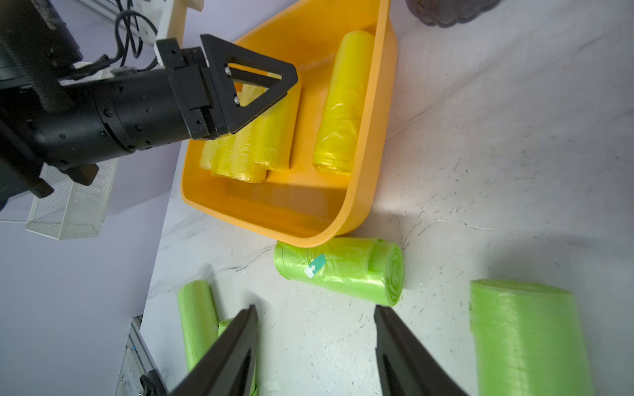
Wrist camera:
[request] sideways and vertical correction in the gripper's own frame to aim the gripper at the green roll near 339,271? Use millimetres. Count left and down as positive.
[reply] (-21, 51)
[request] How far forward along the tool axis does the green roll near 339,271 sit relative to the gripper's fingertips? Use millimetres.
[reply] 79
